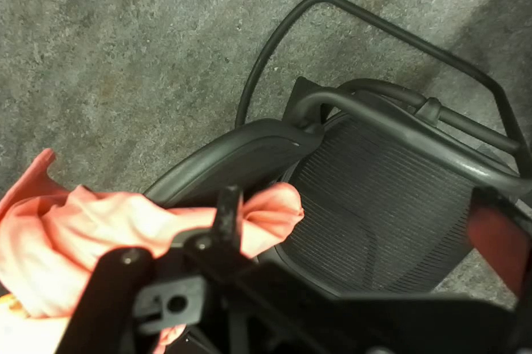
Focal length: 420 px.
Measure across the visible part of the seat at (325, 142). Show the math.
Physical span ≈ 76.1 cm
Endpoints: (247, 80), (465, 254)
Apparent span = √((465 − 247)² + (254 − 80)²) = 279 px
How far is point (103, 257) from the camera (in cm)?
10.9
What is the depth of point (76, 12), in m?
1.33
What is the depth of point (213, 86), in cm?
133.6
